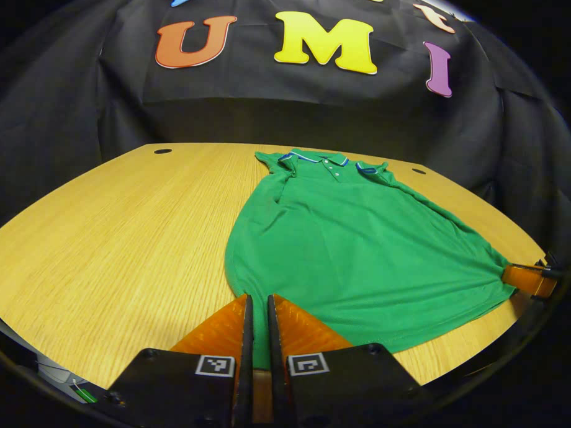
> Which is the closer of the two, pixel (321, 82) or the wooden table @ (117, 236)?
The wooden table @ (117, 236).
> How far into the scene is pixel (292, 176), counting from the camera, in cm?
35 cm.
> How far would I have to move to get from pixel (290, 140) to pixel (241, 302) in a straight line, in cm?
56 cm.
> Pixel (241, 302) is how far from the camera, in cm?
12 cm.
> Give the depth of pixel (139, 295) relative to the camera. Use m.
0.12 m.
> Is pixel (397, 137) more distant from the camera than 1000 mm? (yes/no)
No.
